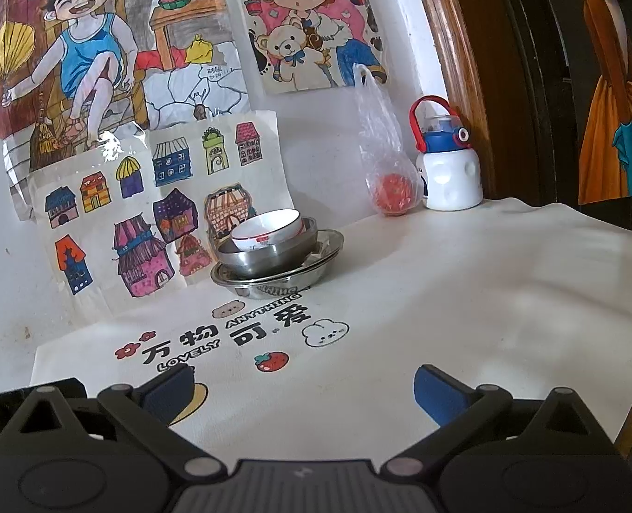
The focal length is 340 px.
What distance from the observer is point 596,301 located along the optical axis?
0.230 m

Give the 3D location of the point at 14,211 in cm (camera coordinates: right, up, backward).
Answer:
(-41.4, 7.4, -33.7)

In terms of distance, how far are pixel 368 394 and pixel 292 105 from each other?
459 mm

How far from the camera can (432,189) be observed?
1.820 feet

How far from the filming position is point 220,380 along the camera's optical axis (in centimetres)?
26.2

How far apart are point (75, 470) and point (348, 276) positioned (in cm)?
37.1

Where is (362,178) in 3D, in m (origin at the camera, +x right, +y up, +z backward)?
(0.085, 0.141, -0.608)

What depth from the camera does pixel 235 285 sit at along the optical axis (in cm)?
37.4

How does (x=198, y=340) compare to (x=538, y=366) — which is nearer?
(x=538, y=366)

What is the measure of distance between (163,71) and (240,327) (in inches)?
14.88

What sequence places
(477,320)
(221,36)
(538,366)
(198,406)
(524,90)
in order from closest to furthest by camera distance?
(538,366) → (198,406) → (477,320) → (221,36) → (524,90)

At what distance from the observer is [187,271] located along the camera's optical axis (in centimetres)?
48.4

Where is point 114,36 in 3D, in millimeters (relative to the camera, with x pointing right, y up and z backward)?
(-281, 324, -354)

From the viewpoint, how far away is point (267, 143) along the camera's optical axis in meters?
0.511

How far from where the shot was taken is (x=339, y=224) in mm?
601

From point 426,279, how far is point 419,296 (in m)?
0.034

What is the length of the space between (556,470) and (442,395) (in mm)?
57

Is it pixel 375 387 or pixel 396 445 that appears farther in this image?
pixel 375 387

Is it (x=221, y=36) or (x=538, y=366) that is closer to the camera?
(x=538, y=366)

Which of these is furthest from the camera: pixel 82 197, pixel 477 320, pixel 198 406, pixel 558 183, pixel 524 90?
pixel 558 183

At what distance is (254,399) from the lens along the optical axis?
0.233 m

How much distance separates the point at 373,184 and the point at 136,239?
1.248 ft

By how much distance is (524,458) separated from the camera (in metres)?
0.049
